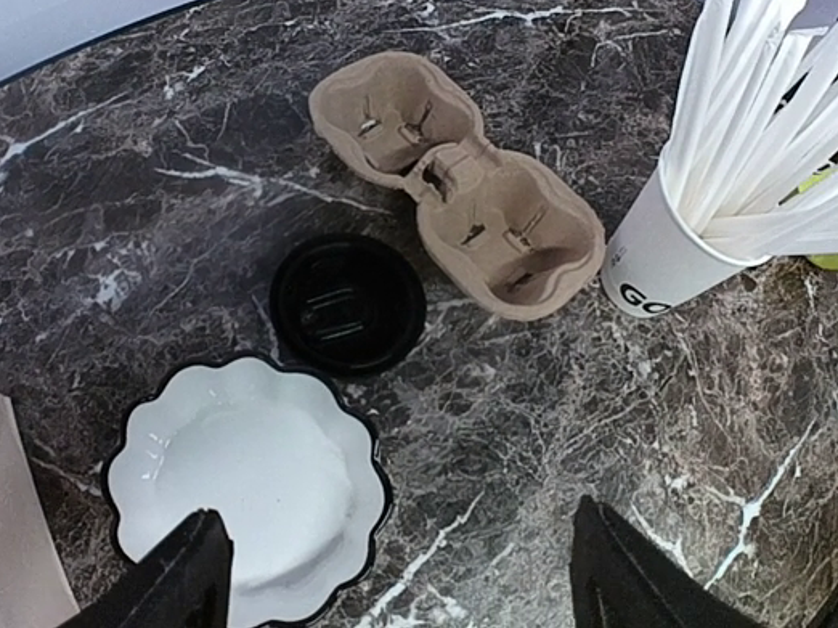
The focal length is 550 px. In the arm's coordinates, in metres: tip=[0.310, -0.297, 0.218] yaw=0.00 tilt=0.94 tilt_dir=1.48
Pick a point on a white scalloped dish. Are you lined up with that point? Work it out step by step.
White scalloped dish: pixel (246, 439)
Where the gripper would land if lowered vertically: (355, 536)
Error right in the image: about -0.059 m
Error up in the image: about 0.050 m
Image right, in the arm's axes = (cos(yaw), sin(yaw)) = (cos(0.00), sin(0.00)) = (1.000, 0.000)
Image up, in the arm's axes = (-sin(yaw), cos(yaw)) = (0.000, 1.000)
Move = error right * image right + error up * image up = -0.059 * (1.000, 0.000) + 0.050 * (0.000, 1.000) = (-0.059, 0.050) m
New position = tip + move = (0.310, -0.297) + (-0.059, 0.050) = (0.251, -0.247) m
Distance to move = sqrt((-0.059)^2 + 0.050^2) = 0.077 m
Lined up (within 0.02 m)? 0.077 >= 0.02, so no
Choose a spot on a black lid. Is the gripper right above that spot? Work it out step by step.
Black lid: pixel (345, 297)
Where the gripper would land if lowered vertically: (355, 536)
Error right in the image: about -0.007 m
Error up in the image: about 0.137 m
Image right, in the arm's axes = (cos(yaw), sin(yaw)) = (cos(0.00), sin(0.00)) = (1.000, 0.000)
Image up, in the arm's axes = (-sin(yaw), cos(yaw)) = (0.000, 1.000)
Move = error right * image right + error up * image up = -0.007 * (1.000, 0.000) + 0.137 * (0.000, 1.000) = (-0.007, 0.137) m
New position = tip + move = (0.310, -0.297) + (-0.007, 0.137) = (0.303, -0.160) m
Distance to move = sqrt((-0.007)^2 + 0.137^2) = 0.137 m
Lined up (within 0.02 m)? 0.137 >= 0.02, so no
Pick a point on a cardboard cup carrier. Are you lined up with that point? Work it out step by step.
Cardboard cup carrier: pixel (509, 233)
Where the gripper would land if lowered vertically: (355, 536)
Error right in the image: about 0.102 m
Error up in the image: about 0.191 m
Image right, in the arm's axes = (cos(yaw), sin(yaw)) = (cos(0.00), sin(0.00)) = (1.000, 0.000)
Image up, in the arm's axes = (-sin(yaw), cos(yaw)) = (0.000, 1.000)
Move = error right * image right + error up * image up = 0.102 * (1.000, 0.000) + 0.191 * (0.000, 1.000) = (0.102, 0.191) m
New position = tip + move = (0.310, -0.297) + (0.102, 0.191) = (0.412, -0.106) m
Distance to move = sqrt(0.102^2 + 0.191^2) = 0.217 m
Lined up (within 0.02 m)? 0.217 >= 0.02, so no
